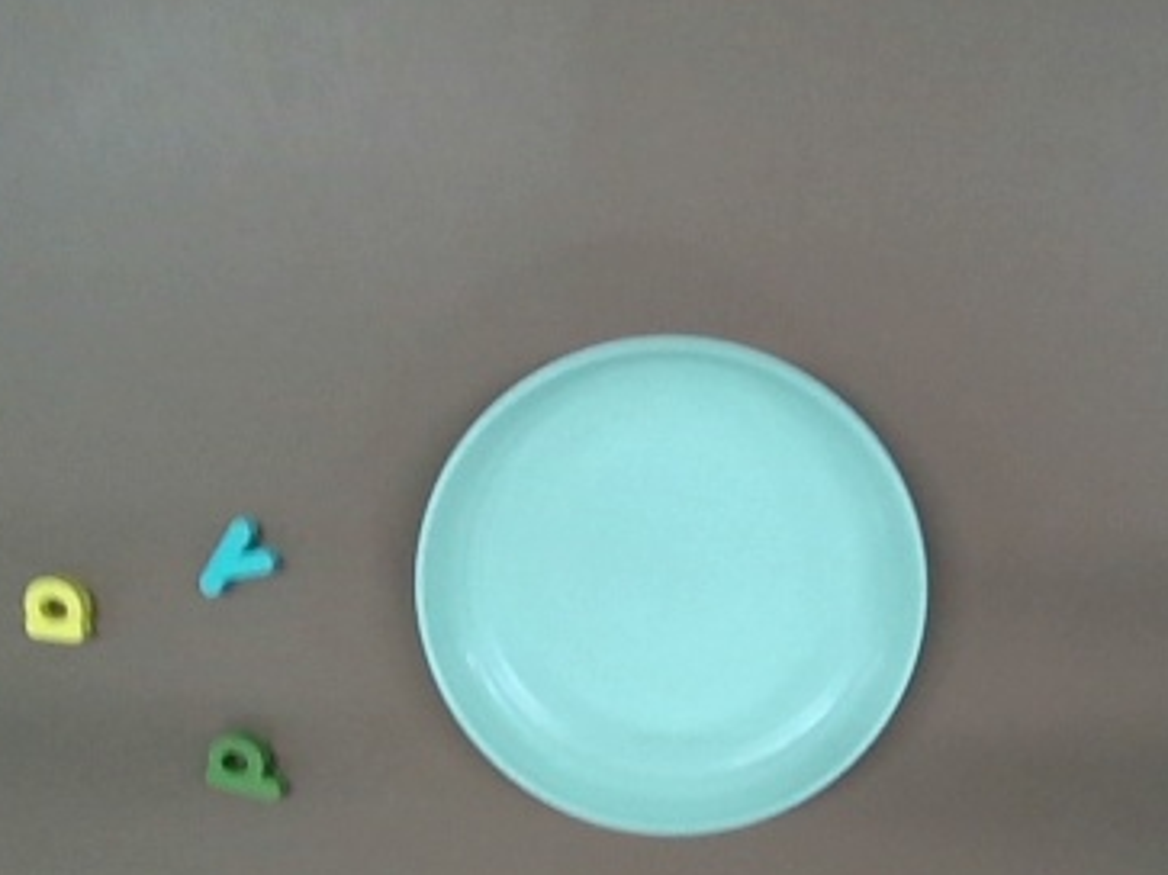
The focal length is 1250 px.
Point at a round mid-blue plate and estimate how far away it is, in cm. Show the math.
Location: (670, 558)
Edge pixels: (416, 585), (925, 585)
Size in pixels = 925 - 416 = 509 px
Actual size ≈ 19.7 cm
Distance from the camera = focal length * actual size / size in pixels = 1250 * 19.7 / 509 = 48.4 cm
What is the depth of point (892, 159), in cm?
46.8
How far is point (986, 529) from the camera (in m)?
0.498
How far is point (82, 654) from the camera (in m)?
0.523
